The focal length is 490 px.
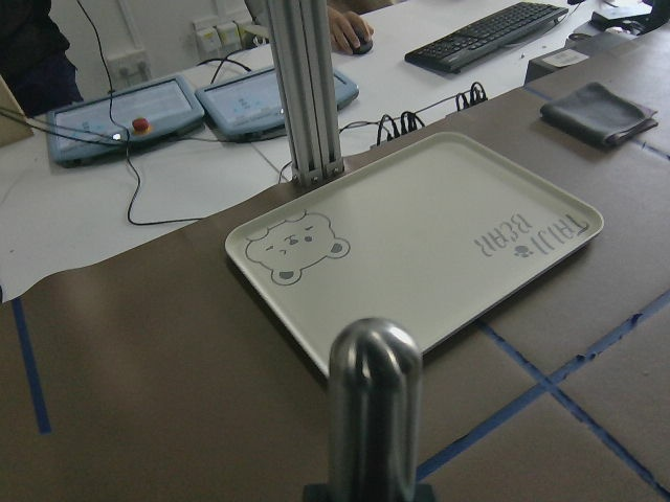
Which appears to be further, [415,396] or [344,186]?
[344,186]

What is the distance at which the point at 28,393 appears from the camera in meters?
0.463

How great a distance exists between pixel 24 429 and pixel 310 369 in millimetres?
263

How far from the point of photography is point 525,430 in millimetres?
405

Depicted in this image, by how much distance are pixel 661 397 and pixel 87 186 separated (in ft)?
2.922

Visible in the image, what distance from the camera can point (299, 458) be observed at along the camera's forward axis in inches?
15.80

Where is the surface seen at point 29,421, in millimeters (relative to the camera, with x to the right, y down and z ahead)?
(-280, 154, 443)

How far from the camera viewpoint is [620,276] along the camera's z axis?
509 mm

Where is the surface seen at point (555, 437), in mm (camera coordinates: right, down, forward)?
(181, 151, 399)

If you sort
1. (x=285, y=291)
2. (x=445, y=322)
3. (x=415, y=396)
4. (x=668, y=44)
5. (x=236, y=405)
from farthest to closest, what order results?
(x=668, y=44)
(x=285, y=291)
(x=445, y=322)
(x=236, y=405)
(x=415, y=396)

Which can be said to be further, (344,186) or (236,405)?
(344,186)

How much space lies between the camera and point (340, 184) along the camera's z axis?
641 mm

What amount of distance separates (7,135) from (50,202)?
0.268 metres

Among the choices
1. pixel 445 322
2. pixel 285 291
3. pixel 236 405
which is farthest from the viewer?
pixel 285 291

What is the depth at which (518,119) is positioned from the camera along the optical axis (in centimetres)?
72.7

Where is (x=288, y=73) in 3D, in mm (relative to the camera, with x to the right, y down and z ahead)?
(-53, -203, 548)

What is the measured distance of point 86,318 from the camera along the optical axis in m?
0.523

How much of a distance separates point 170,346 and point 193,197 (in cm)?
39.7

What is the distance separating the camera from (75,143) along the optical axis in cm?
93.5

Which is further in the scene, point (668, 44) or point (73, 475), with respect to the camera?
point (668, 44)

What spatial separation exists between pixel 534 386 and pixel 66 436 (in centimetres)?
41.8

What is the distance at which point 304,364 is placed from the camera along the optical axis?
463 millimetres

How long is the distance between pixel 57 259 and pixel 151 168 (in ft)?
0.804
